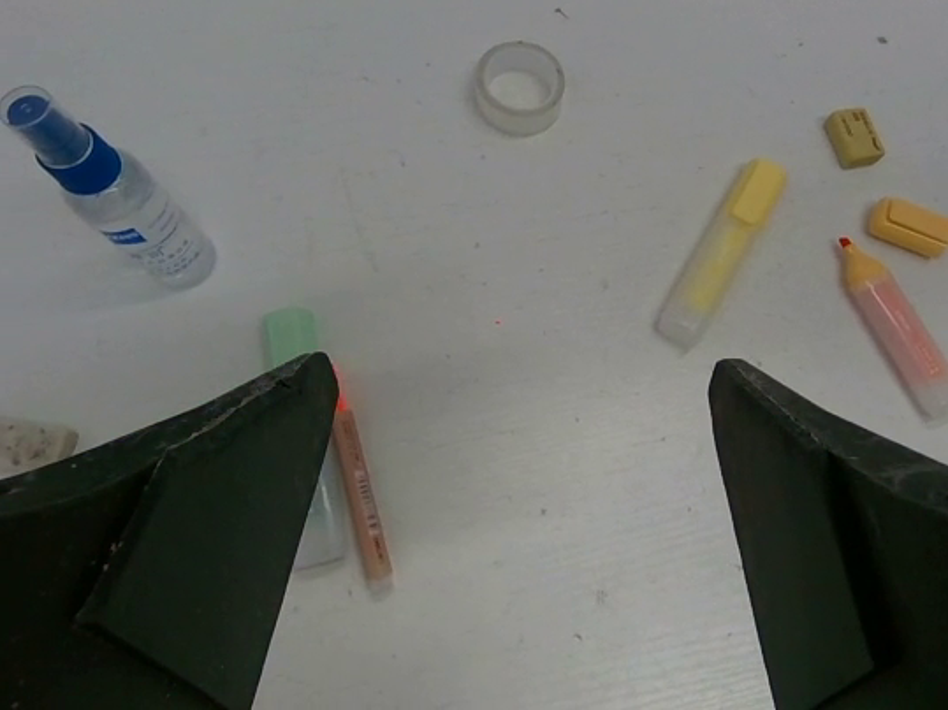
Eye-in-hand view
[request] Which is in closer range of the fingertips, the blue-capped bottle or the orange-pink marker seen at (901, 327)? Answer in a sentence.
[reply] Of the blue-capped bottle and the orange-pink marker seen at (901, 327), the one with less distance to the fingertips is the blue-capped bottle.
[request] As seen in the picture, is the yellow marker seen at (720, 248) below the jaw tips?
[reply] No.
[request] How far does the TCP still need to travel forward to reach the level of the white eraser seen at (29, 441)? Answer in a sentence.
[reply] The fingertips would draw level with the white eraser seen at (29, 441) after a forward move of 6 cm.
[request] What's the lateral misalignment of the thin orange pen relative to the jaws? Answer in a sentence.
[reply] The lateral move that lines the hand up with the thin orange pen is 8 cm left.
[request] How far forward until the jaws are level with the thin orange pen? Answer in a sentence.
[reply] The remaining forward travel before the fingers are even with the thin orange pen is 5 cm.
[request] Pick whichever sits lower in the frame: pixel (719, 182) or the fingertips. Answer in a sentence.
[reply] The fingertips are lower in the frame.
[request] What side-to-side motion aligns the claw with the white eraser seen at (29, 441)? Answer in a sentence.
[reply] To line the gripper up with the white eraser seen at (29, 441), it needs to move 22 cm left.
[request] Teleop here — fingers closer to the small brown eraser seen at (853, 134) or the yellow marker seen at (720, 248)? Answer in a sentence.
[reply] Given the small brown eraser seen at (853, 134) and the yellow marker seen at (720, 248), the closer one to the gripper is the yellow marker.
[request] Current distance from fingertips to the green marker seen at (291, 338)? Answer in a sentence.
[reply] Right now, the green marker seen at (291, 338) is 21 cm from the gripper tips.
